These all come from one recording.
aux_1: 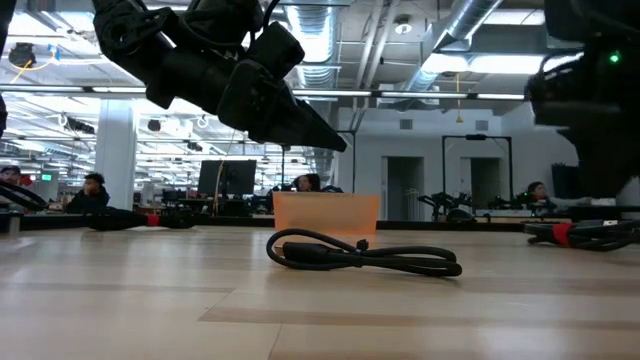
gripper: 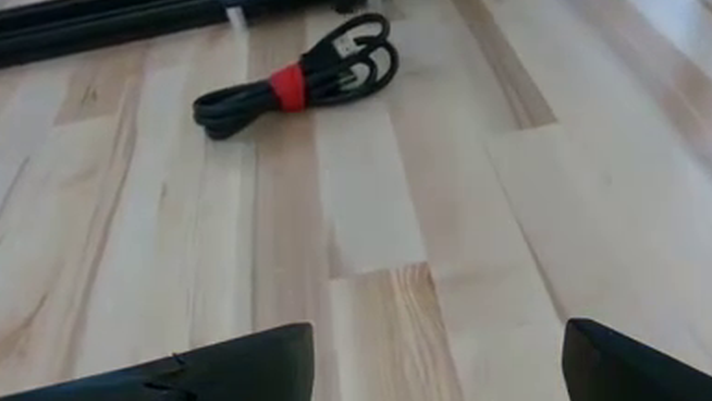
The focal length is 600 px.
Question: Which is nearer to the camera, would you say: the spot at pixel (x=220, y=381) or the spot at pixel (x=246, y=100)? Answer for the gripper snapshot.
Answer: The spot at pixel (x=220, y=381).

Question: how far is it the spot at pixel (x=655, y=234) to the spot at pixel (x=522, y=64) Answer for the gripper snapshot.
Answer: 0.157 metres.

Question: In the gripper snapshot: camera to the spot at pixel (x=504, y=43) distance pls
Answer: 0.393 metres.

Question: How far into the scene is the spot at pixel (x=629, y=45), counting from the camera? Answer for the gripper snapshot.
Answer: 0.368 metres.

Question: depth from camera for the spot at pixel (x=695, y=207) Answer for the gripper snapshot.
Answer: 0.259 metres.

